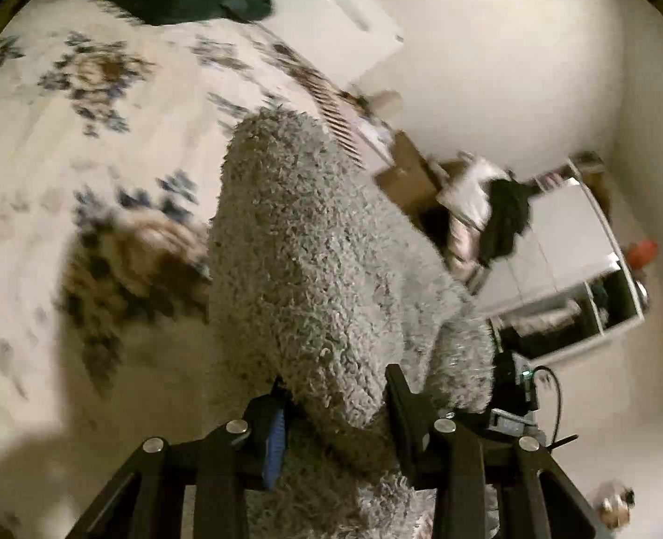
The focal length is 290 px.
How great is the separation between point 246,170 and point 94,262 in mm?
193

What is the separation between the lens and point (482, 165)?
5.033 feet

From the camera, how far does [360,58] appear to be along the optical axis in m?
1.130

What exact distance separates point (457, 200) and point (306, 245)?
1682 mm

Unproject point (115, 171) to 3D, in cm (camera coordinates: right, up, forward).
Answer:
(-23.0, 11.1, 22.9)

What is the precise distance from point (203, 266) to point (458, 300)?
9.93 inches

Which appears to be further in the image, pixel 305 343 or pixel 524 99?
pixel 524 99

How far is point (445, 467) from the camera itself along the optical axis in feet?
0.183

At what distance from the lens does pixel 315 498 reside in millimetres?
76

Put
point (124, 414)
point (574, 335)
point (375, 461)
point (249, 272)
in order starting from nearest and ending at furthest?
point (375, 461)
point (249, 272)
point (124, 414)
point (574, 335)

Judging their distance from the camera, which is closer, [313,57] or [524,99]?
[313,57]

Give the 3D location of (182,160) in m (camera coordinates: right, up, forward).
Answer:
(-0.191, 0.143, 0.314)

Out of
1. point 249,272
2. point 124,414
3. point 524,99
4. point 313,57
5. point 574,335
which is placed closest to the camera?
point 249,272

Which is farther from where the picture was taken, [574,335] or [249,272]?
[574,335]

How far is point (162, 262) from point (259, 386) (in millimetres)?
211

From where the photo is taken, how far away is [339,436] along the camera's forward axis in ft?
0.267

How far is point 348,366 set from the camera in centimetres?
8.6

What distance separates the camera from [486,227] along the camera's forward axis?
1.528 m

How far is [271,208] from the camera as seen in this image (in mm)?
102

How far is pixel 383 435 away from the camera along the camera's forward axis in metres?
0.079

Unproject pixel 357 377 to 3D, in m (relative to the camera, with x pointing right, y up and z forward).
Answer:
(0.008, -0.034, 0.085)

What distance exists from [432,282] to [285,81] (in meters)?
0.805

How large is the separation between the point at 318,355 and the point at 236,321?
0.039 m
